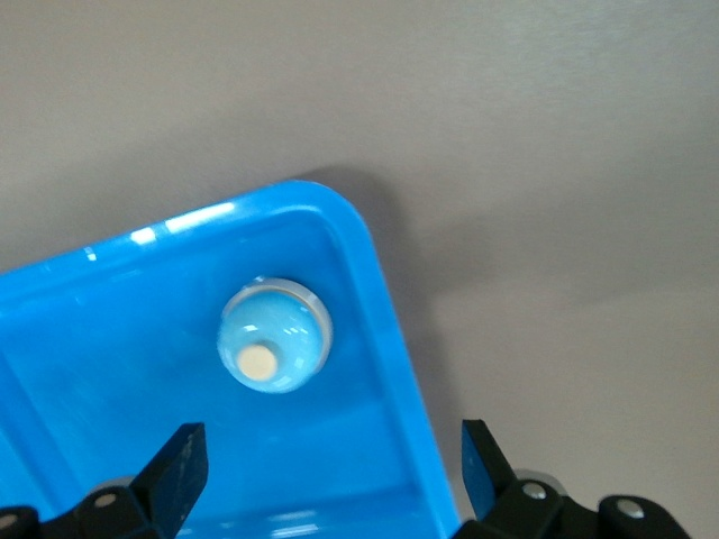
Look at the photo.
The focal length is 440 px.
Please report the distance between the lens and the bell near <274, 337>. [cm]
22.5 centimetres.
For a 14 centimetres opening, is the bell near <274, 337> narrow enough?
Yep.
